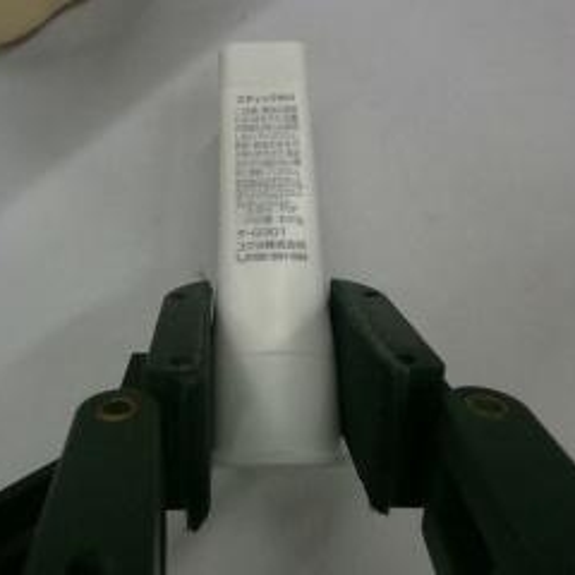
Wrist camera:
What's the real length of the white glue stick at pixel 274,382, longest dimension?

75 mm

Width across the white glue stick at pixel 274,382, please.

16 mm

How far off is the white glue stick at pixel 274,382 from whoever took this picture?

80 mm

